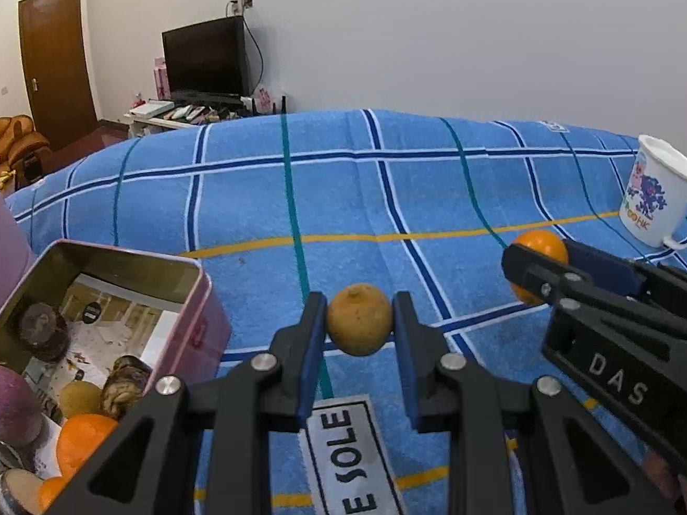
Q1. Can I get the width of the small yellow fruit near x=360, y=322?
A1. 2.3 centimeters

Q2. So how far away from us is the small yellow fruit near x=360, y=322 in this picture?
A2. 10.4 centimeters

